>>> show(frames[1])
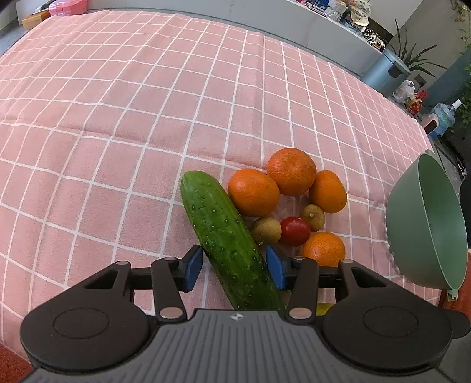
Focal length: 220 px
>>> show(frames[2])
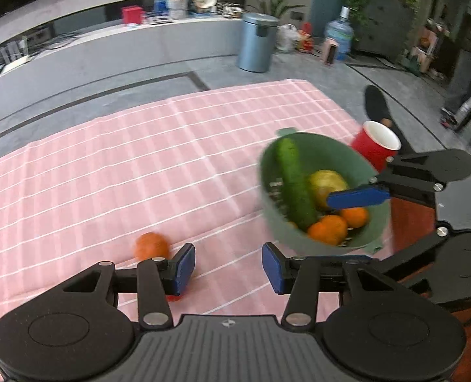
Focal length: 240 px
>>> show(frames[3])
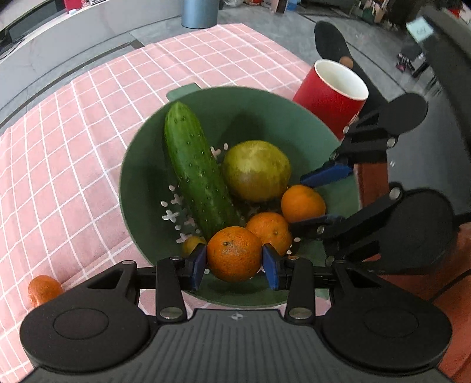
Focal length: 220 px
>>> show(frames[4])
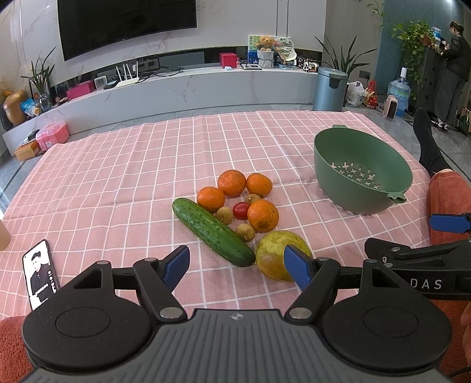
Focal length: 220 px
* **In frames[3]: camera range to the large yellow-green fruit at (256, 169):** 0.192 m
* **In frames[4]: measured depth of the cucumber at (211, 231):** 0.282 m
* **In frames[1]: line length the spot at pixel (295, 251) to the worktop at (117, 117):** 0.227 m
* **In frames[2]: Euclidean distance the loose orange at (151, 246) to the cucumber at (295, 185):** 0.199 m
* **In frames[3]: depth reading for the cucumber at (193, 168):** 0.174 m
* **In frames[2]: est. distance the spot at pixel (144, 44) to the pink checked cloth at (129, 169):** 1.346 m
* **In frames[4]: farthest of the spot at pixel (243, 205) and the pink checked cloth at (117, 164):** the pink checked cloth at (117, 164)
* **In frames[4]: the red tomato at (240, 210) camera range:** 0.329 m
